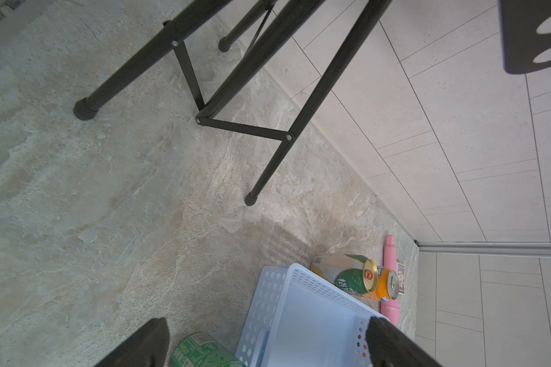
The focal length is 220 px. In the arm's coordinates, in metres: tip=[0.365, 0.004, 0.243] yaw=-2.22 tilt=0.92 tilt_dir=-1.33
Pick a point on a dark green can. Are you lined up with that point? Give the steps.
Dark green can: at (203, 365)
Going straight down, the gripper lands at: (150, 276)
Offset right in the image ≈ 0.041 m
Offset up in the image ≈ -0.078 m
Image right, in the arm's axes = (cos(yaw), sin(yaw)) = (cos(-2.22), sin(-2.22)) = (-0.605, -0.797)
Image up, in the arm's axes = (-sin(yaw), cos(yaw)) = (0.797, -0.605)
Move = offset right × image right + offset up × image up = 0.041 × (-0.605, -0.797) + (-0.078) × (0.797, -0.605) = (-0.087, 0.015) m
Target = tip + move = (0.365, 0.004) + (-0.087, 0.015) = (0.278, 0.019) m
Distance to move = √((-0.087)² + 0.015²) = 0.088 m
Lined up (within 0.02 m)? 0.088 ≥ 0.02, so no
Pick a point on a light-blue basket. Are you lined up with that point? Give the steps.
Light-blue basket: at (302, 343)
Going straight down, the gripper lands at: (150, 276)
Offset right in the image ≈ 0.269 m
Offset up in the image ≈ -0.133 m
Image right, in the arm's axes = (cos(yaw), sin(yaw)) = (cos(-2.22), sin(-2.22)) = (-0.605, -0.797)
Image up, in the arm's axes = (-sin(yaw), cos(yaw)) = (0.797, -0.605)
Move = offset right × image right + offset up × image up = 0.269 × (-0.605, -0.797) + (-0.133) × (0.797, -0.605) = (-0.269, -0.134) m
Target = tip + move = (0.365, 0.004) + (-0.269, -0.134) = (0.096, -0.130) m
Distance to move = √((-0.269)² + (-0.134)²) = 0.301 m
Lined up (within 0.02 m)? 0.301 ≥ 0.02, so no
